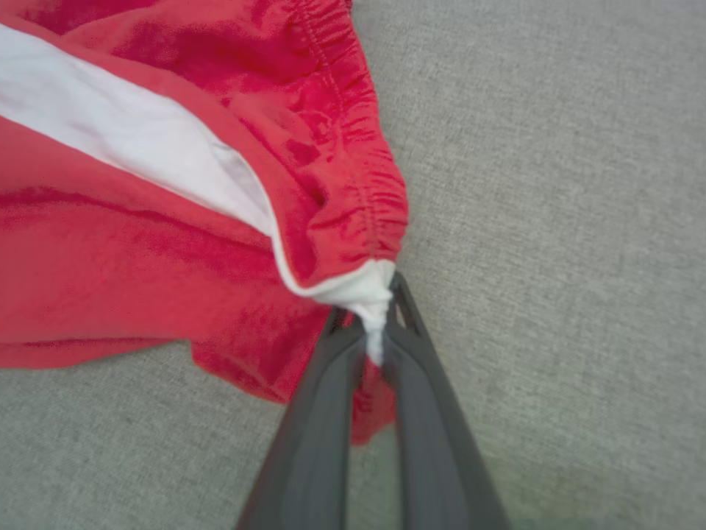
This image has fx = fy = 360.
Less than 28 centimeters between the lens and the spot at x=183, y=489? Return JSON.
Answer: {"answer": true}
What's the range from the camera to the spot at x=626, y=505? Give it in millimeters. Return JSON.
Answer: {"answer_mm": 96}
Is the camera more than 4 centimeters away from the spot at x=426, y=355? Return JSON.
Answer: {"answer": true}
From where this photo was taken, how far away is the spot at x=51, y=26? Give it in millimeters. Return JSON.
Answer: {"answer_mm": 162}
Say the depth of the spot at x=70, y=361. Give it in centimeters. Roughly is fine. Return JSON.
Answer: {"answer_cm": 13}
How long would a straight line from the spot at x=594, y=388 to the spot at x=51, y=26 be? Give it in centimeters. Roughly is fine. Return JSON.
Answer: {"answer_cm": 26}
